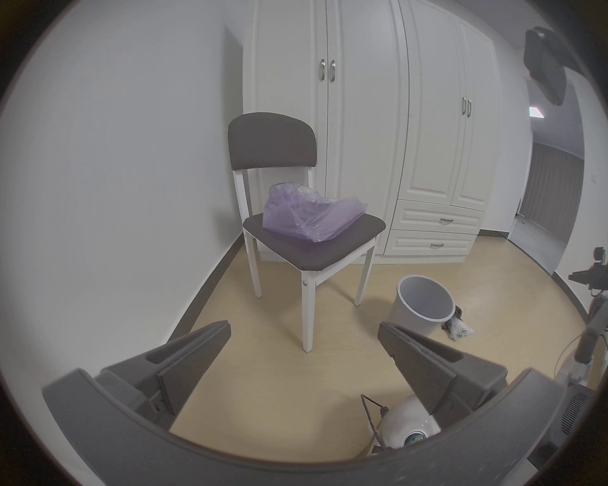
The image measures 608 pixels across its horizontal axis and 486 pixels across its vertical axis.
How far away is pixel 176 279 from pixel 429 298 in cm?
104.4

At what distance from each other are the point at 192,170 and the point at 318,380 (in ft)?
3.29

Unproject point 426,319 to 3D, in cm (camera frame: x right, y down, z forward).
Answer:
(37.9, 23.1, 40.2)

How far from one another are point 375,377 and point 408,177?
0.92m

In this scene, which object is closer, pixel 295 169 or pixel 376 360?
pixel 376 360

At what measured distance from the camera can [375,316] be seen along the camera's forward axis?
0.69 metres

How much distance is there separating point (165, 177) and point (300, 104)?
2.117 feet

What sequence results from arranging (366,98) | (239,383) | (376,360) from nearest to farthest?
(239,383) → (376,360) → (366,98)

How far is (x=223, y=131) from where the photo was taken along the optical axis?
2.728 ft

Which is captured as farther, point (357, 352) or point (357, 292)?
point (357, 292)

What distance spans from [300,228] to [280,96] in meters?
0.68

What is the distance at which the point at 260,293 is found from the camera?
2.583 feet

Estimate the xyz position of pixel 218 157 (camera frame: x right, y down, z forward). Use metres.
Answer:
(-0.498, -0.512, 0.839)

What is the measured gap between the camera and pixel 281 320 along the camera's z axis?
26.81 inches

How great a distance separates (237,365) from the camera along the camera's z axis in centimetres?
49.5

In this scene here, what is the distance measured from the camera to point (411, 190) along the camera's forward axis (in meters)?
0.77

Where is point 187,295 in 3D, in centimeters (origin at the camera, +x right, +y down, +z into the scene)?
(-51.7, 23.4, 62.4)

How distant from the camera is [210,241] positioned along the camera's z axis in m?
0.82

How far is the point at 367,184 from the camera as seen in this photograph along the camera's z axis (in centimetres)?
77.8

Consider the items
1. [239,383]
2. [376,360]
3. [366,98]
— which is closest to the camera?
[239,383]

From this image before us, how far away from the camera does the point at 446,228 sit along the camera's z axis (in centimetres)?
85.9

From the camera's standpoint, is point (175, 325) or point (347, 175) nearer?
point (175, 325)

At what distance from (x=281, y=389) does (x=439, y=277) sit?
1.10 meters
